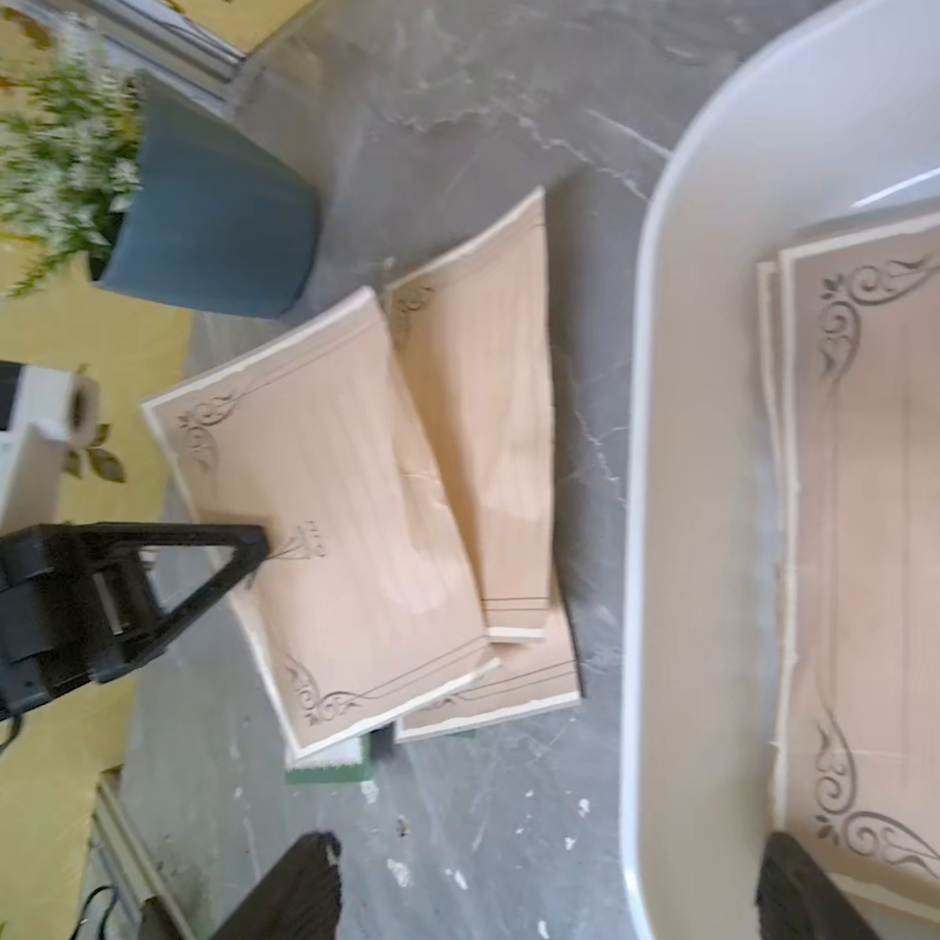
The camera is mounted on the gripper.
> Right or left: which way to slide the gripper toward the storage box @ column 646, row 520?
right
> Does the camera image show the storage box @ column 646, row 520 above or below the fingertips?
above
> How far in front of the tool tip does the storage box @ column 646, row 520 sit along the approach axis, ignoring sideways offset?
0.100m
